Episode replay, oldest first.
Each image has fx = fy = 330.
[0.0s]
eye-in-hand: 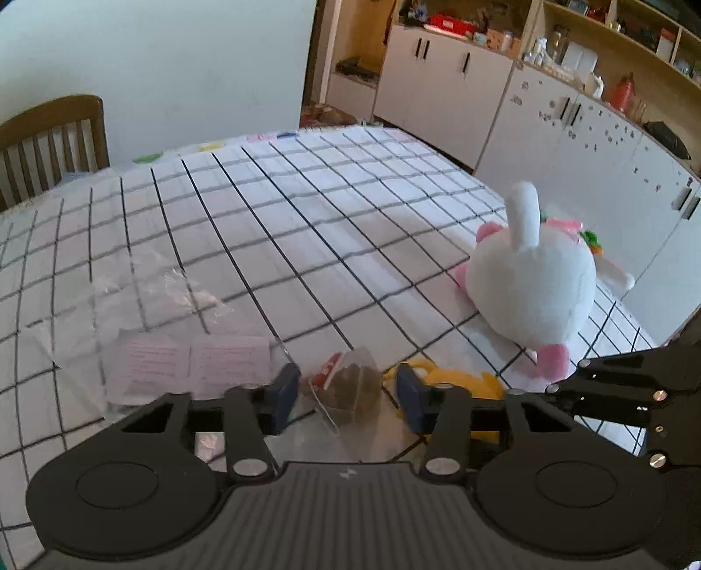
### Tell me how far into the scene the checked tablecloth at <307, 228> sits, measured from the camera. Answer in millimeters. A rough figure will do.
~278 mm

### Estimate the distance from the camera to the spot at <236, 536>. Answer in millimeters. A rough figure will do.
~40 mm

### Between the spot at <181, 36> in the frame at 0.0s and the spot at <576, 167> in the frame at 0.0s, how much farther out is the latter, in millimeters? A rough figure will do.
~738 mm

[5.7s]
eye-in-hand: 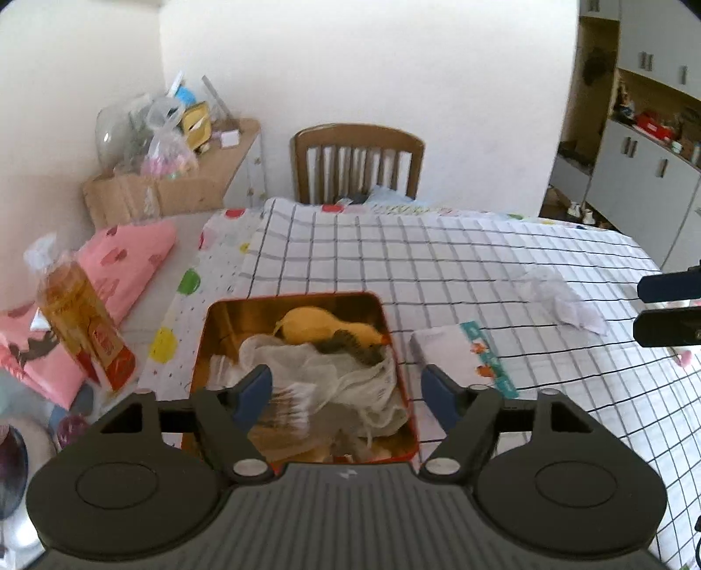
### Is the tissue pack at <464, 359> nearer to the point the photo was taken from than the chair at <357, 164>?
yes

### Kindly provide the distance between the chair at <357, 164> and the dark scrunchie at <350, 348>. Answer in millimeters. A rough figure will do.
~985 mm

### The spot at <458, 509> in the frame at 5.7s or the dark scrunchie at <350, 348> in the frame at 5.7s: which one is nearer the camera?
the spot at <458, 509> in the frame at 5.7s

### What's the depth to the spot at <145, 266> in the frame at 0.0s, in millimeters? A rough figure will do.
~217 mm

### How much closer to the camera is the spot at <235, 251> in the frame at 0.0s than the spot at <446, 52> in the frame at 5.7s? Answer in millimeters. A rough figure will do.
671 mm

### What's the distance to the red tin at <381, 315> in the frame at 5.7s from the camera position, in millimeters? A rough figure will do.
~330 mm

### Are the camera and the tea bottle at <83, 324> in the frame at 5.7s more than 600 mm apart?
no

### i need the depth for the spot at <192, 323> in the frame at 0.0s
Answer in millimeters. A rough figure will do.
~193 mm

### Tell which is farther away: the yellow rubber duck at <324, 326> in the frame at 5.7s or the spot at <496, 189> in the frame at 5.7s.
the spot at <496, 189> in the frame at 5.7s

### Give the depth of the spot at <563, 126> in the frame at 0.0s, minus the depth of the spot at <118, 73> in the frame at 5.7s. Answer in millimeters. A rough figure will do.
755 mm

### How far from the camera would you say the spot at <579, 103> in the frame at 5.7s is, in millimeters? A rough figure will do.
~2133 mm

